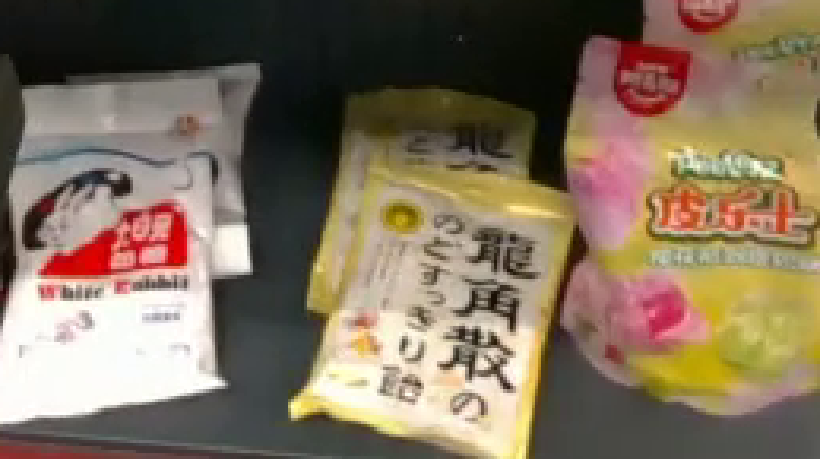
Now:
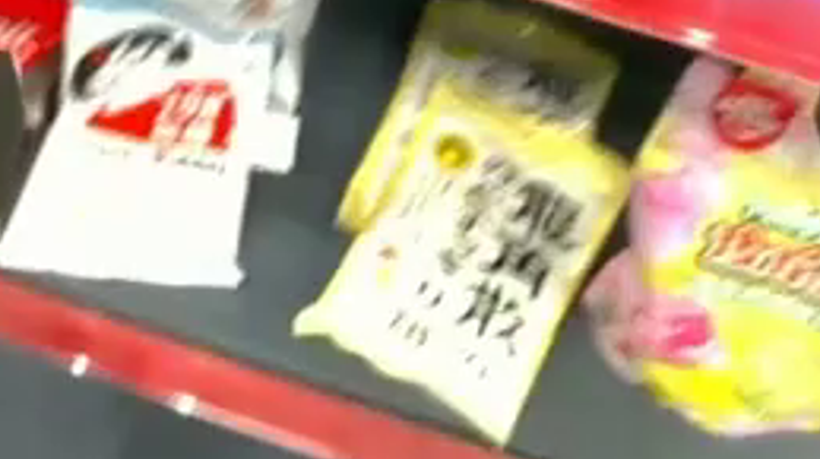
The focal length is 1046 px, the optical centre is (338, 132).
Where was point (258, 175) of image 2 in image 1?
[220, 282]
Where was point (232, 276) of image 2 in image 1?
[218, 381]
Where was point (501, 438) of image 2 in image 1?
out of view
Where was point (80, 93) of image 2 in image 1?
[33, 244]
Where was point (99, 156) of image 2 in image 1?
[63, 298]
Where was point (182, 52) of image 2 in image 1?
[123, 184]
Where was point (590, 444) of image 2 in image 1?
[606, 458]
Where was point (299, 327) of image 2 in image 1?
[295, 410]
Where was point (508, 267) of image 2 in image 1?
[479, 309]
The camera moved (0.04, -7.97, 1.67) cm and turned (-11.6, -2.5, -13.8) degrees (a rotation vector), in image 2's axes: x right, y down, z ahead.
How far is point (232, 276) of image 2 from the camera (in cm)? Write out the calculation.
Match in image 1: (218, 381)
Lens distortion: small
Corrected for the turn = (218, 381) rotated by (11.6, 2.5, 13.8) degrees = (237, 137)
Parallax in y = 137 - 276 = -139 px
Pixels from centre = 137 - 132 = 5 px
Depth = (focal length * move down - pixels from centre * move ahead) / parallax = (1046 * (-7.97) - 5 * 1.67) / (-139) = (-8336.62 - 8.35) / (-139) = -8344.97 / (-139) = 60.0 cm
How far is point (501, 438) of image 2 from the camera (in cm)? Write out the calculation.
Match in image 1: out of view, so can't triangulate
Depth by eye: about 56.7 cm
